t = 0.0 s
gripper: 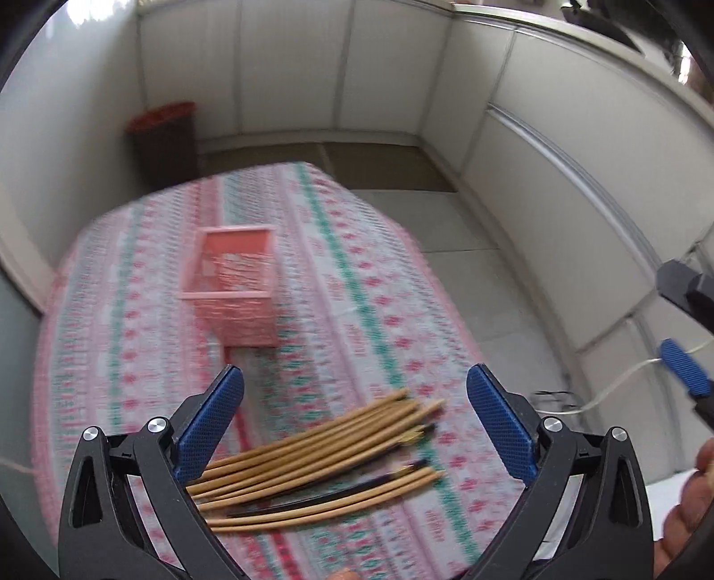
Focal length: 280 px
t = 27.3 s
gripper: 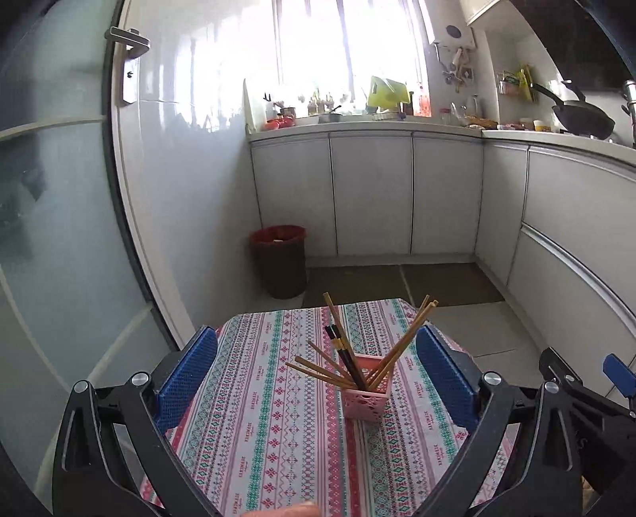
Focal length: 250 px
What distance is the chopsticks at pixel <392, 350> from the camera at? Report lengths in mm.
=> approx. 334 mm
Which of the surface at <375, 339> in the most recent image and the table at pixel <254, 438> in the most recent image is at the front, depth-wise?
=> the table at pixel <254, 438> in the most recent image
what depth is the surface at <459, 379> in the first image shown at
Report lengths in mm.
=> approx. 278 mm
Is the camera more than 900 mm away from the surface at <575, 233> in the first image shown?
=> no
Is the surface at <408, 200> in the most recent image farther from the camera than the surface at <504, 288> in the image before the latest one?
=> yes
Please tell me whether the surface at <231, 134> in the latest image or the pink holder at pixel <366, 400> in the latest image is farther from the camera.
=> the surface at <231, 134> in the latest image
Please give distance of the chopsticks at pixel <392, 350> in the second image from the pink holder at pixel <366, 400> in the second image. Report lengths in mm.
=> approx. 84 mm
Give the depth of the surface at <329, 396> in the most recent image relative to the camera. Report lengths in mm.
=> approx. 408 mm
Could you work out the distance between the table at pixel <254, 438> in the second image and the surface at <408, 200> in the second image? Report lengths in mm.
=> approx. 1176 mm
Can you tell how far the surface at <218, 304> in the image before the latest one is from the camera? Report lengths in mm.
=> approx. 198 mm
